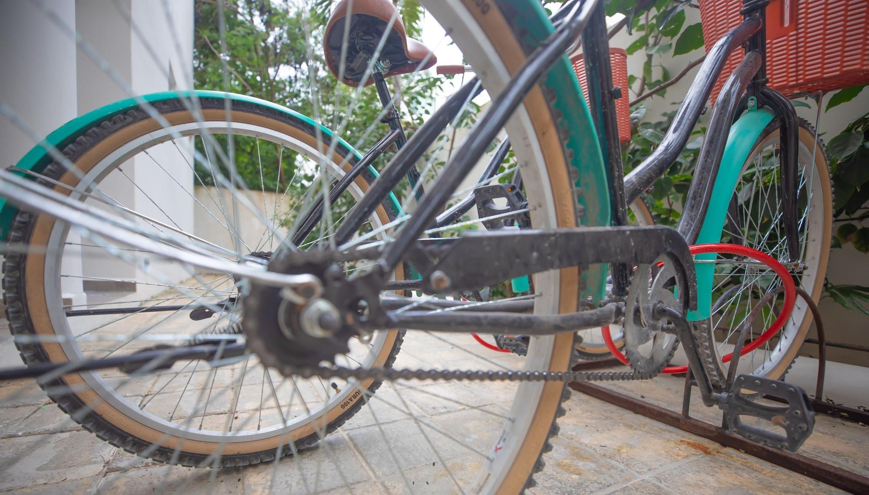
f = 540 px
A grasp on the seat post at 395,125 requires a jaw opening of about 23 mm.
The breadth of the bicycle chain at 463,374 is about 8 mm.
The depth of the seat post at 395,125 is 1035 mm.
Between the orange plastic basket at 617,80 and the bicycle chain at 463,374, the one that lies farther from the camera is the orange plastic basket.
